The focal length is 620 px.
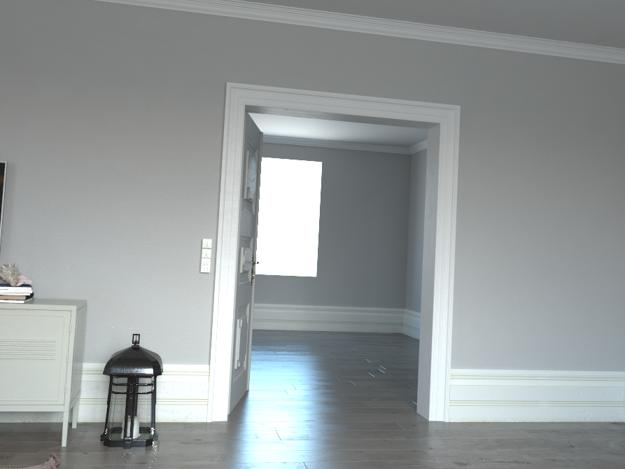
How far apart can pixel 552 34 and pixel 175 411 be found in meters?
3.63

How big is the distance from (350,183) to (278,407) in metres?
5.09

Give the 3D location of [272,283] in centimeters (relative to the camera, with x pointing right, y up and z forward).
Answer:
(-57, -69, 882)

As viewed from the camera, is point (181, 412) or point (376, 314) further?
point (376, 314)

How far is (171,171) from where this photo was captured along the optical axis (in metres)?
4.00

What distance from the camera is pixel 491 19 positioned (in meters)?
4.17

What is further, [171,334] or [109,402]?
[171,334]

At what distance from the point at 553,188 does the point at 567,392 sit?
1465 millimetres

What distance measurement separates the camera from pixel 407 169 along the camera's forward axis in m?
9.27

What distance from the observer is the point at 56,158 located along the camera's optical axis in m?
3.85

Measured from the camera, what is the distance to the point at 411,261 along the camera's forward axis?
908cm

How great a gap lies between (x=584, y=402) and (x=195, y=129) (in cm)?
335

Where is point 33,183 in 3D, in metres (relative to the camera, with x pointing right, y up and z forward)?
(-1.74, 0.32, 3.82)

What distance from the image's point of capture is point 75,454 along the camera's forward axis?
3241mm

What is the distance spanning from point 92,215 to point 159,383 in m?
1.15

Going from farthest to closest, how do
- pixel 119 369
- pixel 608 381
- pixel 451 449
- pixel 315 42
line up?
pixel 608 381, pixel 315 42, pixel 451 449, pixel 119 369

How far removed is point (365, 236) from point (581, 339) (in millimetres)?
4739

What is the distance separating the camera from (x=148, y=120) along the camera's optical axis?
3.97m

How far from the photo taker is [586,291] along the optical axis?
4600 millimetres

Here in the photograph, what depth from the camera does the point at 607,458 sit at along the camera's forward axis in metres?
3.69

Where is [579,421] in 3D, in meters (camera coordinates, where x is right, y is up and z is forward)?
(1.91, -1.33, 4.52)

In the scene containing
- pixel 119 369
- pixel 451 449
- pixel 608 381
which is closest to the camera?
pixel 119 369

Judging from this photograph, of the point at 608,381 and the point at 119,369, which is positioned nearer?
the point at 119,369
